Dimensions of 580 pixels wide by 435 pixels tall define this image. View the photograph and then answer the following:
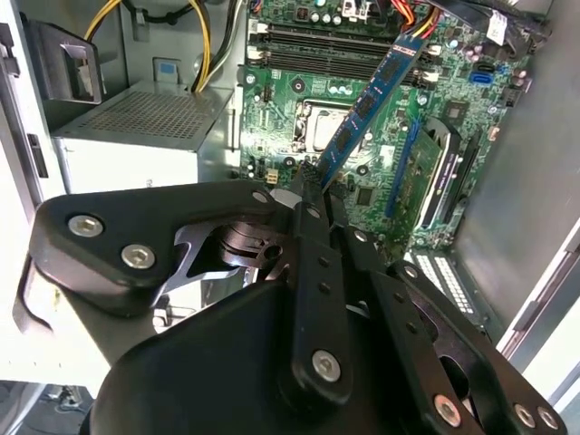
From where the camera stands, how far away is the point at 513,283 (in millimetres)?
304

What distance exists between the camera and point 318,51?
30.1cm

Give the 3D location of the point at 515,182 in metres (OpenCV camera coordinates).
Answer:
(0.199, -0.029, 0.313)

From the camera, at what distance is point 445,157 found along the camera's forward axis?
27.9 centimetres

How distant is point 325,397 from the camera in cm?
6.0

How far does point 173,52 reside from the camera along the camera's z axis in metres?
0.317

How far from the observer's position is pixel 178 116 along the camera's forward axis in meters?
0.256

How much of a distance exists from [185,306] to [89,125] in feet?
0.468

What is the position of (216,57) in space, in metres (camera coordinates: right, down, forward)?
(-0.061, -0.133, 0.301)

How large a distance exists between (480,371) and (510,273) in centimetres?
26.5

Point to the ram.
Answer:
[367, 104]

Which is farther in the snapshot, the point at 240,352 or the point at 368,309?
the point at 368,309

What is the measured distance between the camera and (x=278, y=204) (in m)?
0.125

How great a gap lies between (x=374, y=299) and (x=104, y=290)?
6.2 cm

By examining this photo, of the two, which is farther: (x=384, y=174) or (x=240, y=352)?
(x=384, y=174)

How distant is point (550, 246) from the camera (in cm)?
26.6

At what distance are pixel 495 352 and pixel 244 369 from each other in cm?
7.0

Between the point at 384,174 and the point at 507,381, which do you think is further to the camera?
the point at 384,174
